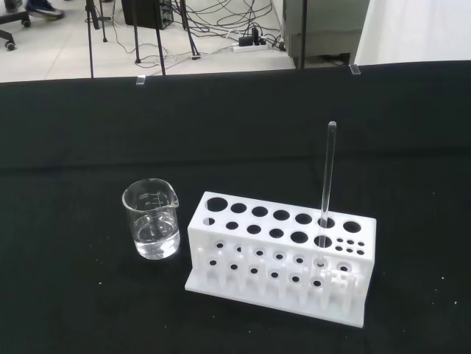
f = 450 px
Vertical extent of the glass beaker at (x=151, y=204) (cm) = 10.0
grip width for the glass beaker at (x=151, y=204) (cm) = 6.1
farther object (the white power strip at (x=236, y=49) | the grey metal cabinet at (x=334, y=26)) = white power strip
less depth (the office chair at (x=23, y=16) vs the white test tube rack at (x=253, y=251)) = white test tube rack
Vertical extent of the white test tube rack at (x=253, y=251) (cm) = 9.1
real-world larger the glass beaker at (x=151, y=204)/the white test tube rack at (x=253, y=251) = white test tube rack
